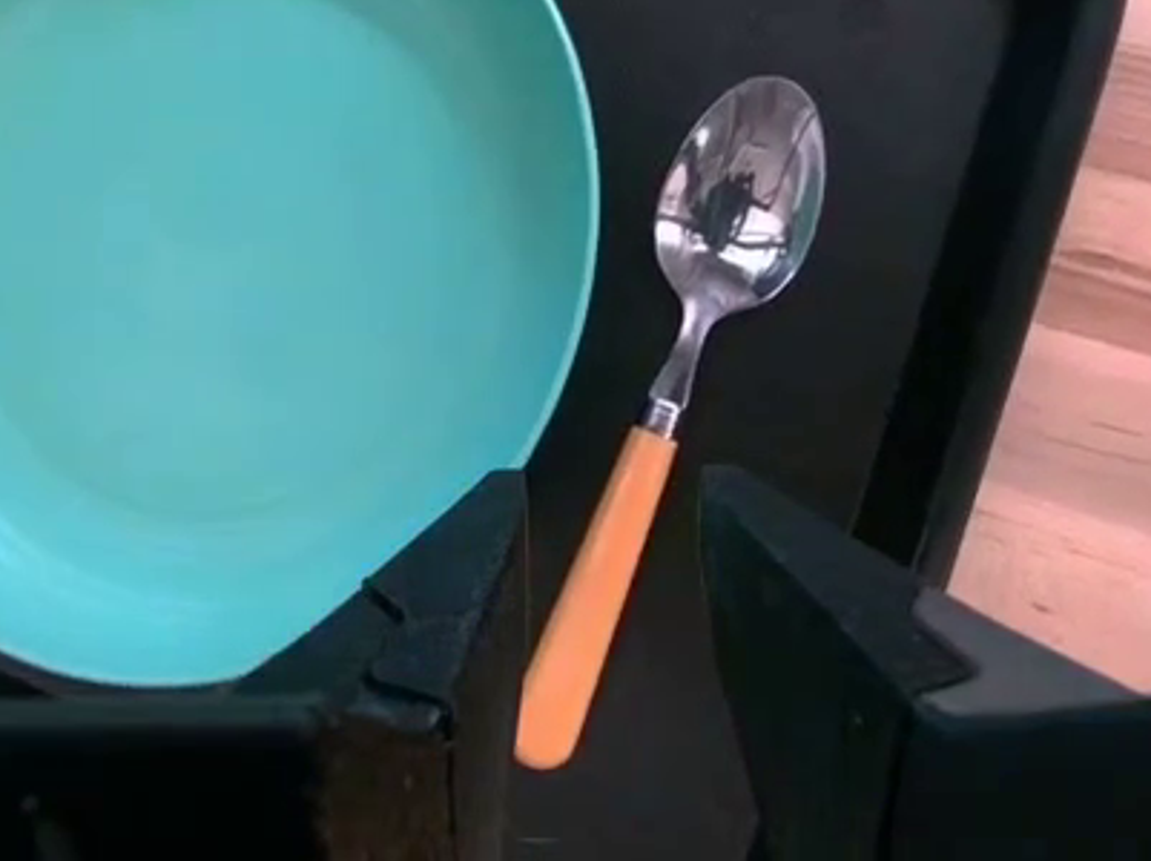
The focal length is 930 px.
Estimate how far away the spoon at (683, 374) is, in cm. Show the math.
Real span ≈ 19.5 cm
Opposite edges: (552, 768), (782, 79)
Apparent span = sqrt((782 - 552)^2 + (768 - 79)^2) = 726 px
Distance from the camera = focal length * real span / apparent span = 930 * 19.5 / 726 = 25.0 cm
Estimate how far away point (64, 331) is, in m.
0.296
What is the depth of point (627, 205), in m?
0.270
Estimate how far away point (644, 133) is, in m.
0.271
